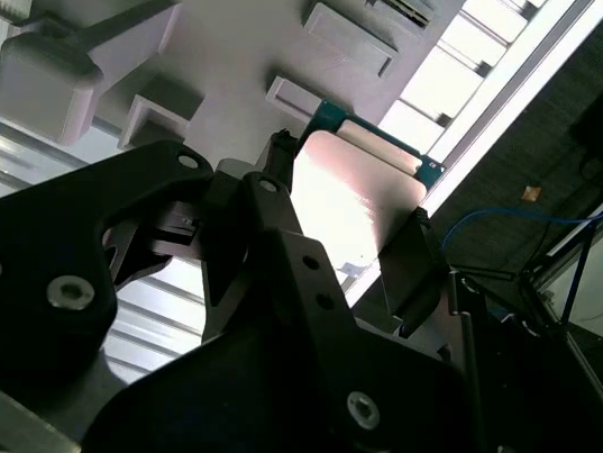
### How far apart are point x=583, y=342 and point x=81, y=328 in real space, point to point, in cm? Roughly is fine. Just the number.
169

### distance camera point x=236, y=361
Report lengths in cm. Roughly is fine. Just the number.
7

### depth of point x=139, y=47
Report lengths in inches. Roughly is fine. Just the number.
9

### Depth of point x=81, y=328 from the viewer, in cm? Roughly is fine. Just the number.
6

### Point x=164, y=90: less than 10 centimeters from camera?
No.

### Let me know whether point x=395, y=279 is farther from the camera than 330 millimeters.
No.

